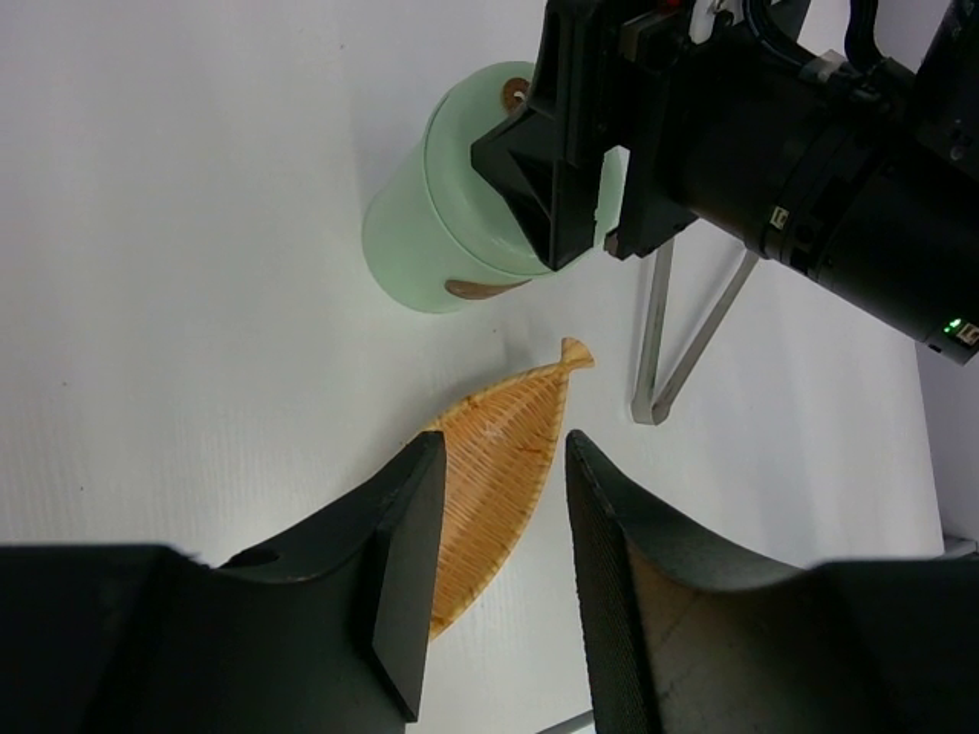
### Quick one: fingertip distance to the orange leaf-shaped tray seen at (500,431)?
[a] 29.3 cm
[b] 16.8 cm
[a]

